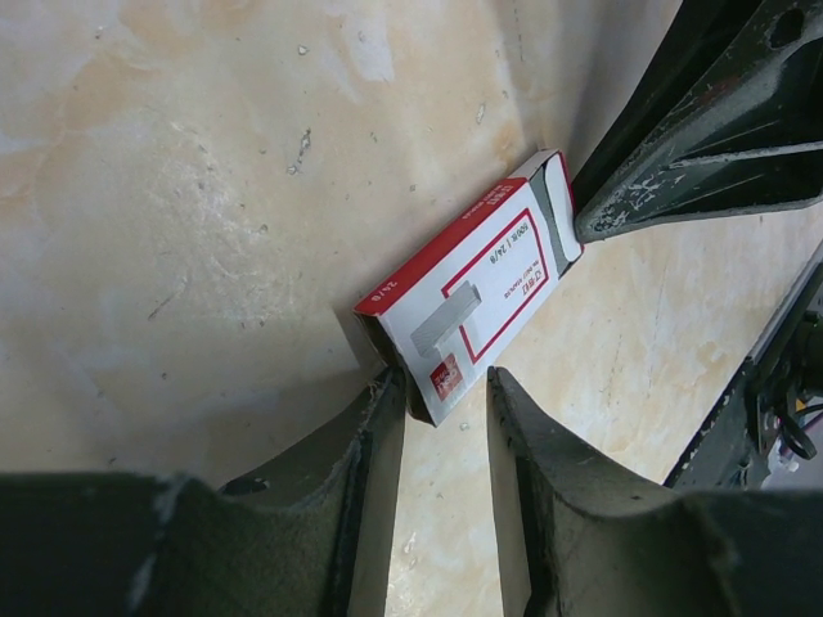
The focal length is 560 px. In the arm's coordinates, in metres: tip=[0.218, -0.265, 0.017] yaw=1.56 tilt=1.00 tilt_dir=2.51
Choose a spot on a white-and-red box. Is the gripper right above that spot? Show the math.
White-and-red box: pixel (453, 305)
Spot straight below the gripper: (441, 380)
Gap right in the picture ≈ 0.005 m
Gap up in the picture ≈ 0.020 m
Picture right, in the arm's axes = (cos(yaw), sin(yaw)) = (cos(1.56), sin(1.56)) = (0.011, 1.000)
Picture up, in the arm's axes = (-sin(yaw), cos(yaw)) = (-1.000, 0.011)
Move = gap right * picture right + gap up * picture up = 0.005 * (0.011, 1.000) + 0.020 * (-1.000, 0.011) = (-0.020, 0.005) m
Target = tip + move = (0.218, -0.265) + (-0.020, 0.005) = (0.198, -0.260) m
Distance to move = sqrt((-0.020)^2 + 0.005^2) = 0.021 m
Lined up (within 0.02 m)? 0.021 >= 0.02, so no
